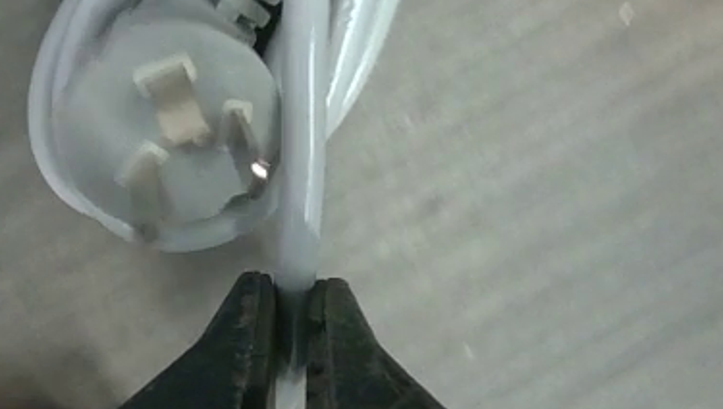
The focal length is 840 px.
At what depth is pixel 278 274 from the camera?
134 mm

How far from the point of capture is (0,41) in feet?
0.482

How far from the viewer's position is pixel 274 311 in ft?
0.400

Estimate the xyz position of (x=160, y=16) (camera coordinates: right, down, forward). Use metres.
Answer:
(-0.033, -0.030, 0.132)

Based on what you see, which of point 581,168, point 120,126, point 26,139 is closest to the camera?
point 120,126

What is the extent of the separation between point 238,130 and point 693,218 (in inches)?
4.15

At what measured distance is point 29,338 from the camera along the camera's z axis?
16.5 centimetres

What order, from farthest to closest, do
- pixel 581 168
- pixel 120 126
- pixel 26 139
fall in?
pixel 581 168, pixel 26 139, pixel 120 126

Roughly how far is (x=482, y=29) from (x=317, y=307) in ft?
0.230

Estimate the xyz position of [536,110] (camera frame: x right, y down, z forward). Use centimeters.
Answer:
(3.5, -1.9, 16.9)

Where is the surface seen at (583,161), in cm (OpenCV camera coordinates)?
(4.5, -0.9, 17.4)

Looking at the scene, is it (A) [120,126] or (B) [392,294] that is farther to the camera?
(B) [392,294]

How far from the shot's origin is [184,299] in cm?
16.8

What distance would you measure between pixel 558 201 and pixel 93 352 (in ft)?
0.331

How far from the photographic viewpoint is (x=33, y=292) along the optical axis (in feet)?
0.532

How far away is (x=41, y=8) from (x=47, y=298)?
0.187ft

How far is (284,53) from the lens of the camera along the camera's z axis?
12.9cm

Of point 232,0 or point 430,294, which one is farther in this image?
point 430,294

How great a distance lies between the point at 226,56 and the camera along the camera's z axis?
0.127m

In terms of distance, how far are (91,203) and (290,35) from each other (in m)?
0.043

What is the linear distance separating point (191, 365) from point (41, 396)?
0.089 m

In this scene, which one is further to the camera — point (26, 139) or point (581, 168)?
point (581, 168)

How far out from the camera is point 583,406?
19.2 centimetres
